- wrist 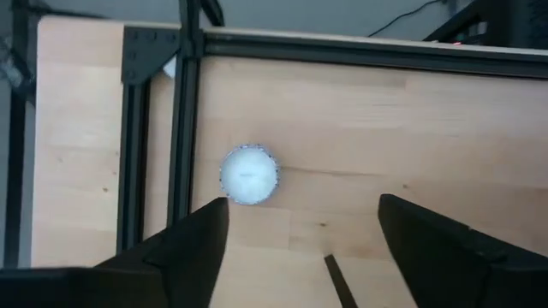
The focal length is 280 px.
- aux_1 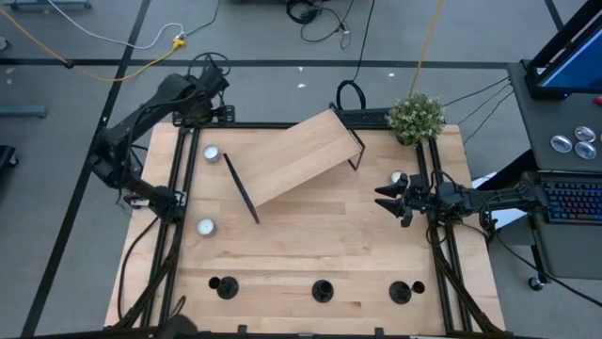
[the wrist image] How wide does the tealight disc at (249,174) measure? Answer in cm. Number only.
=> 5.7
